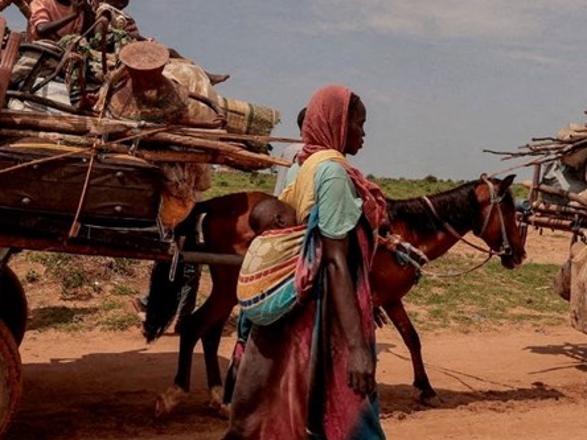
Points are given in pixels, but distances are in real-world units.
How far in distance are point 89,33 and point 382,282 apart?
10.5 ft

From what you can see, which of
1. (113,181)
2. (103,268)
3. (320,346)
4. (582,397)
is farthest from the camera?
(103,268)

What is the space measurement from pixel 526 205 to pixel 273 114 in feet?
9.58

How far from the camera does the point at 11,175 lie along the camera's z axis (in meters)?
5.42

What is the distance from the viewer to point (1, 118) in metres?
5.54

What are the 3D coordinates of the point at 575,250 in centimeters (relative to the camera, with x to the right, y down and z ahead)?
(268, 29, 810)

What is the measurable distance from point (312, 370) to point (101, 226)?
2406mm

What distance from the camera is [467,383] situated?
27.4ft

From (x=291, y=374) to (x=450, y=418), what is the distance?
3.58 meters

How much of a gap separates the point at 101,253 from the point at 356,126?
8.07ft

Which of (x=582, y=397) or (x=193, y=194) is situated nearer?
(x=193, y=194)

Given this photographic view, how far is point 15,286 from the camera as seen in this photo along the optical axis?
7555 mm

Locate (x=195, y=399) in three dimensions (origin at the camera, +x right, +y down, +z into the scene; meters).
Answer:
(-0.80, 1.48, 7.35)

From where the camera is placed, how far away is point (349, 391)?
12.9 ft

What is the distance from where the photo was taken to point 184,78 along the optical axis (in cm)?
640

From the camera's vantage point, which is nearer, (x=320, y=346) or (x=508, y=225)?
(x=320, y=346)

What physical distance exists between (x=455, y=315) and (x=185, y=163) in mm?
7153

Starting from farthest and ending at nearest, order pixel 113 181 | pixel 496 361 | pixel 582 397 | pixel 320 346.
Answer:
pixel 496 361
pixel 582 397
pixel 113 181
pixel 320 346

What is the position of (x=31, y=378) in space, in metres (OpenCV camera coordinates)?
(-2.25, 1.37, 7.82)

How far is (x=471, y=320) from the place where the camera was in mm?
11883

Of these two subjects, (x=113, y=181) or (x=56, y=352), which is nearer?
(x=113, y=181)

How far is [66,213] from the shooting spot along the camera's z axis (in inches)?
221

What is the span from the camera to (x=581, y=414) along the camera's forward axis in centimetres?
727
